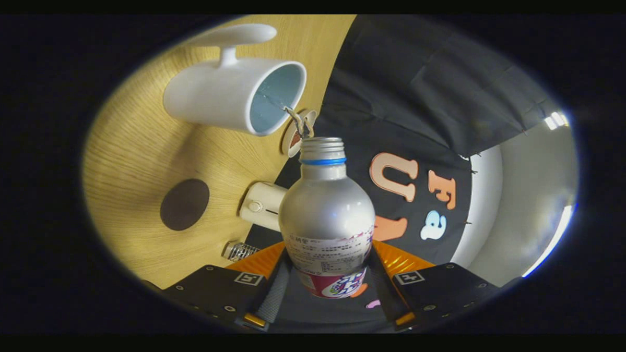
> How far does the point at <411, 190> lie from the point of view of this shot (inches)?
31.9
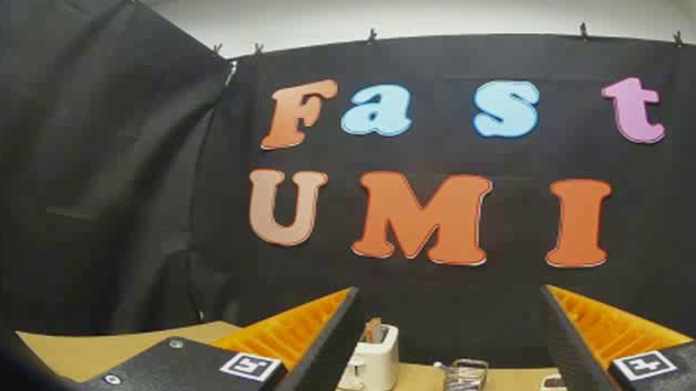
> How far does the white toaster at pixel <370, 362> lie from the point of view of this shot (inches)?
27.0
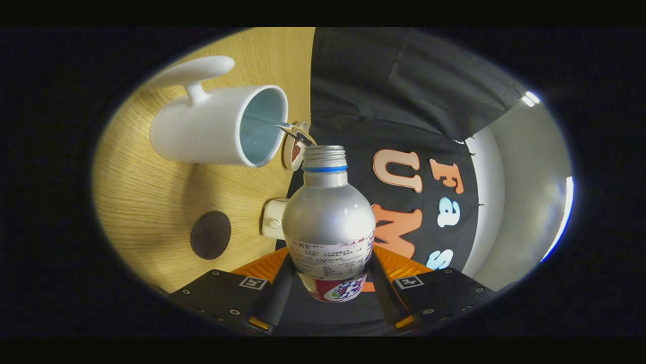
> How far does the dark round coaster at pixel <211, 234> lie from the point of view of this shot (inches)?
8.0
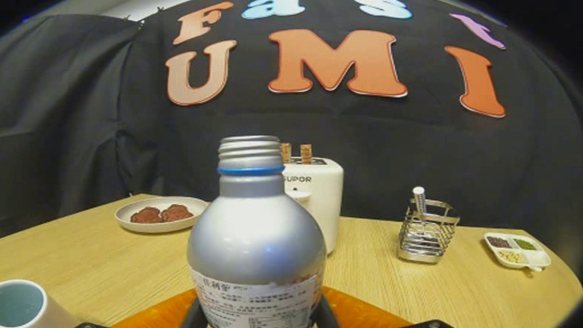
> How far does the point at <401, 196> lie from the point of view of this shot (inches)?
25.1
